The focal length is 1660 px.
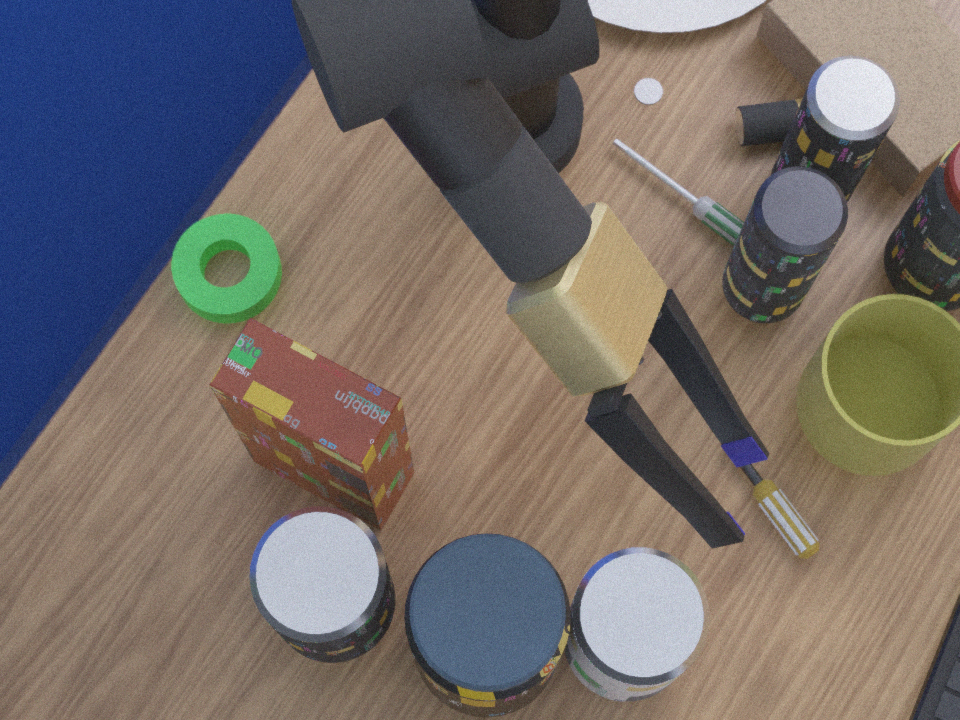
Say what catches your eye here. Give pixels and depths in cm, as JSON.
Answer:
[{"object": "jar", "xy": [487, 624], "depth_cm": 85.1}, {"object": "coin", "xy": [648, 91], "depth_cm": 109.1}]

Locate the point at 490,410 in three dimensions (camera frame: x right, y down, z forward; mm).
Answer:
(7, 31, 1031)

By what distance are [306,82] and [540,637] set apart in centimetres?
43.3

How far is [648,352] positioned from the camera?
104.2 cm

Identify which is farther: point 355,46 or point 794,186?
point 794,186

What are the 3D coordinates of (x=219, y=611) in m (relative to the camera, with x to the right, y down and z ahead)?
(-0.156, 0.151, 0.996)

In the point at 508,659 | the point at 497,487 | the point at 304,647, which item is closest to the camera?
the point at 508,659

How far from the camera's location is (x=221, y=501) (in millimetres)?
1015

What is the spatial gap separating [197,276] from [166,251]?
950mm

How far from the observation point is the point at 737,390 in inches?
40.76

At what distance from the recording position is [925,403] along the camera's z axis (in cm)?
102.9

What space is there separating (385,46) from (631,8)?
1.366 ft

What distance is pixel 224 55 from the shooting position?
71.47 inches

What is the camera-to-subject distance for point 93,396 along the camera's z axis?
1.034 metres

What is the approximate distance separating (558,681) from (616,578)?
4.78 inches

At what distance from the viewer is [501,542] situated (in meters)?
0.863

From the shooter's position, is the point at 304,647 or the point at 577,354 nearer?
the point at 577,354

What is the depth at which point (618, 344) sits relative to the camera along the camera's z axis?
0.789 m
